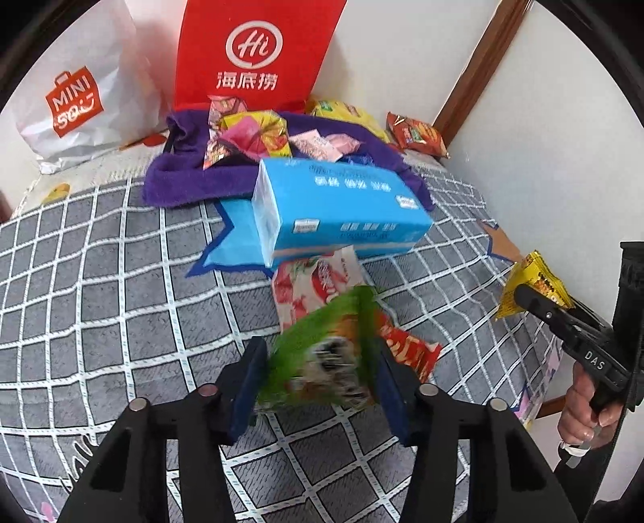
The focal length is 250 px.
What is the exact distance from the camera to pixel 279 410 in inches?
5.35

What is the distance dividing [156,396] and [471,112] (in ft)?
2.82

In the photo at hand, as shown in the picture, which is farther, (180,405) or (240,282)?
(240,282)

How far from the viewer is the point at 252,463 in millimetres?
113

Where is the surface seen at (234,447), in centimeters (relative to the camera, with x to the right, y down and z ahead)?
(-4.8, 9.8, 11.5)

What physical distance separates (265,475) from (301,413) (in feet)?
0.16

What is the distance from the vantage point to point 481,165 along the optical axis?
1.718ft

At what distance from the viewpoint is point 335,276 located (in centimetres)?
19.4

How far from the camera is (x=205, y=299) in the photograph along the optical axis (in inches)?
6.66

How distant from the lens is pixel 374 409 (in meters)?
0.15

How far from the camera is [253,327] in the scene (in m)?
0.17

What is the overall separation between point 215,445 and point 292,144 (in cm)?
37.0

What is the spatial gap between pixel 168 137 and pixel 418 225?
0.30 metres

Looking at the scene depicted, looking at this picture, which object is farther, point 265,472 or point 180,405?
point 265,472

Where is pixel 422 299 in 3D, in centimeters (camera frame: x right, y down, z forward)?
(10.5, 2.0, 23.3)

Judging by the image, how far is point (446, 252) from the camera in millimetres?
294

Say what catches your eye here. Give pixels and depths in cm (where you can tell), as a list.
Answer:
- purple cloth [181, 181]: 18.8 cm
- red pack [406, 349]: 16.4 cm
- red paper bag [257, 53]
- pink-white pack [314, 281]: 18.3 cm
- green snack pack [322, 361]: 10.2 cm
- white bag [77, 101]
